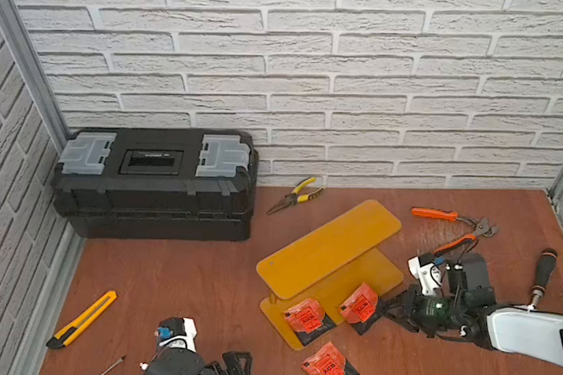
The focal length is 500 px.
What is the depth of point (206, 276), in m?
1.07
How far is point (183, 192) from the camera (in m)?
1.00
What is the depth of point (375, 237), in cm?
96.3
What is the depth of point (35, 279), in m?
1.05
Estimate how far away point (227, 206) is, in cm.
101.3
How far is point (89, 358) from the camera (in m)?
0.95
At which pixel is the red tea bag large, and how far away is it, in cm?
(306, 318), 98.8 cm
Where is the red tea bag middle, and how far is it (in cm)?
(327, 368), 93.3 cm
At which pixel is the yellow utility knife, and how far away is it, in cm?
(71, 330), 96.9 cm
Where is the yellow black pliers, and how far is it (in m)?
(295, 197), 1.204 m
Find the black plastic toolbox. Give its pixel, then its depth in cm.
(109, 185), 100.0 cm
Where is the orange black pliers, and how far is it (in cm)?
(483, 227), 114.8 cm
